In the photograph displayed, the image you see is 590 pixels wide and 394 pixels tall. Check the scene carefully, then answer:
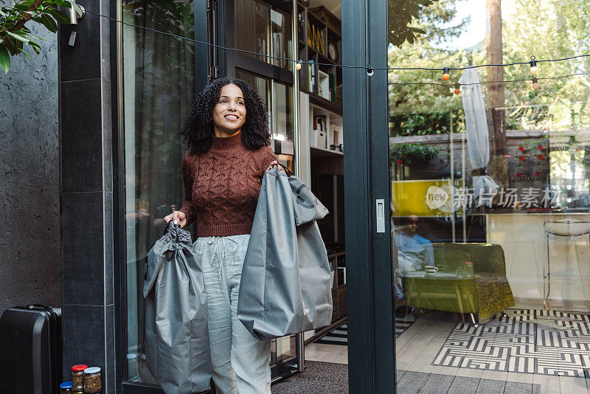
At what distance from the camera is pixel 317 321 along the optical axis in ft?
5.57

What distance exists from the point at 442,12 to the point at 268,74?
0.99 m

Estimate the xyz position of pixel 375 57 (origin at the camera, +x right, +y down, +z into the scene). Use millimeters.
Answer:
(319, -551, 2041)

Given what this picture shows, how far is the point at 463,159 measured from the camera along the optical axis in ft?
8.72

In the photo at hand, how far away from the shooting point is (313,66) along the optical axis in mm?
4328

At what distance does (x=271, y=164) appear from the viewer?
1809 millimetres

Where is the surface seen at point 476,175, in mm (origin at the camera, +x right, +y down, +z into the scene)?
(932, -108, 2664)

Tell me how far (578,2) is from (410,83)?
0.71 m

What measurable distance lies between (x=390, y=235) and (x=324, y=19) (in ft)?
10.0

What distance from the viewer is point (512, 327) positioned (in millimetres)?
2041

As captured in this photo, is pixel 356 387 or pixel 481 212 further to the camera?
pixel 481 212

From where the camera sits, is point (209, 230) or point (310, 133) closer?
point (209, 230)

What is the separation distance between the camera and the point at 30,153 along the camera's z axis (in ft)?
11.4

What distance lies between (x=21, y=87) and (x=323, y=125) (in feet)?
7.63

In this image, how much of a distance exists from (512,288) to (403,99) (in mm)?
956

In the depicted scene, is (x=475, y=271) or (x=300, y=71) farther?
(x=300, y=71)

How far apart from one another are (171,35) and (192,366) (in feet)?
5.28

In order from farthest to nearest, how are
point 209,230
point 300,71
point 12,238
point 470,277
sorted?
point 300,71 → point 12,238 → point 470,277 → point 209,230

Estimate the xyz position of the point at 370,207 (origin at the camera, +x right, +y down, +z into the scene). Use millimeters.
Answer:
(297, 42, 2029)

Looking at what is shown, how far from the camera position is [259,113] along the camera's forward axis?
1.99 m

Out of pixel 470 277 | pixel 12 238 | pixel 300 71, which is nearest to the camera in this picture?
pixel 470 277

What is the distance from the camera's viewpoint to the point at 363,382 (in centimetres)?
204

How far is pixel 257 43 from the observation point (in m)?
2.86
